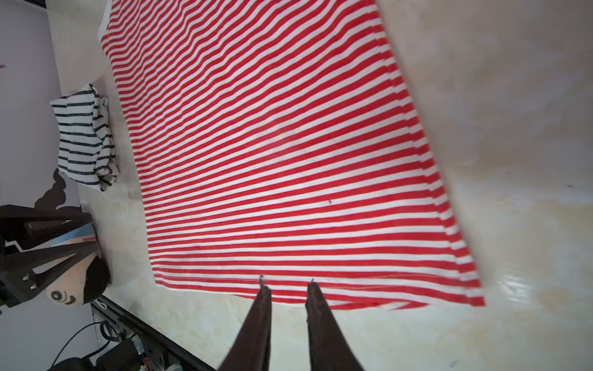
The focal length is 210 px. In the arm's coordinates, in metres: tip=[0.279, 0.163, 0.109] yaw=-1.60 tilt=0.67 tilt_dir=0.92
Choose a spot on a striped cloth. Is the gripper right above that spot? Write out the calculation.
Striped cloth: pixel (291, 183)
Spot straight below the gripper: (349, 230)
Gap right in the image ≈ -0.057 m
Gap up in the image ≈ 0.034 m
Image right, in the arm's axes = (cos(yaw), sin(yaw)) = (cos(-1.60), sin(-1.60)) = (-0.029, -1.000)
Image up, in the arm's axes = (-sin(yaw), cos(yaw)) = (1.000, -0.029)
Move = gap right × image right + gap up × image up = -0.057 × (-0.029, -1.000) + 0.034 × (1.000, -0.029) = (0.036, 0.056) m
New position = tip + move = (0.279, 0.163) + (0.036, 0.056) = (0.315, 0.219) m
Distance to move = √(0.036² + 0.056²) = 0.067 m
Lined up (within 0.02 m)? 0.067 ≥ 0.02, so no
